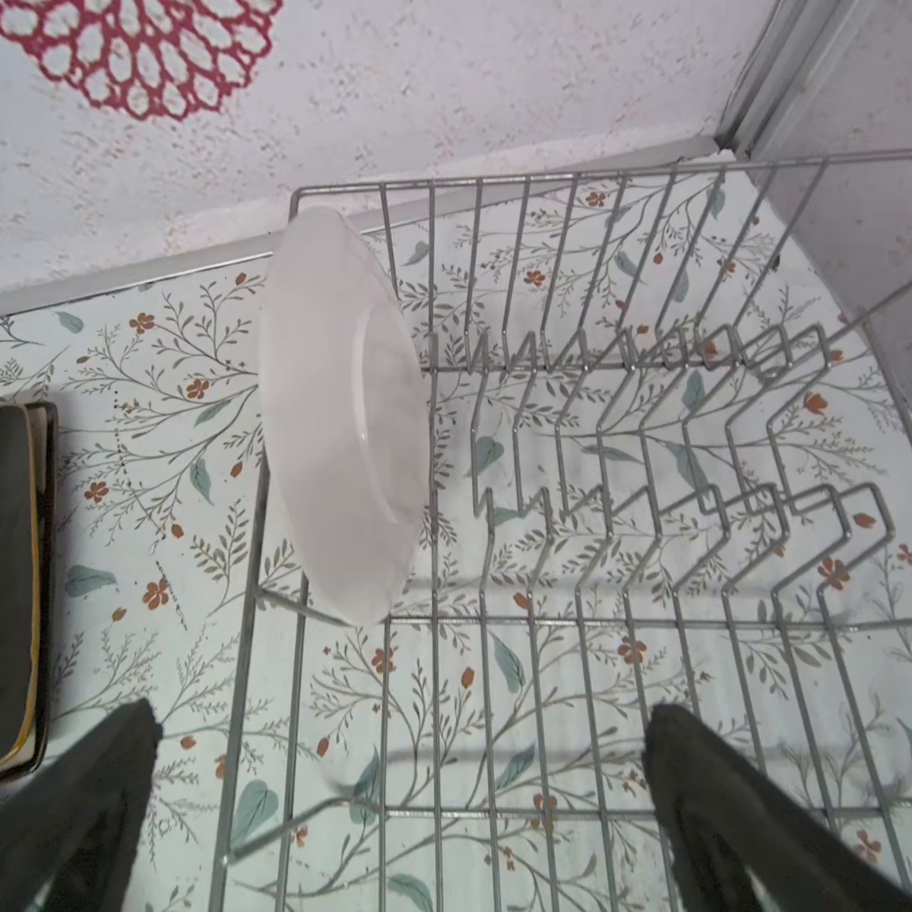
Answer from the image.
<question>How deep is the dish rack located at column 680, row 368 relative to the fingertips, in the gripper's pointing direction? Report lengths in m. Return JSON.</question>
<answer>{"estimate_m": 0.272}</answer>
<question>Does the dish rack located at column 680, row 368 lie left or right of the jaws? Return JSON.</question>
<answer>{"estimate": "right"}</answer>
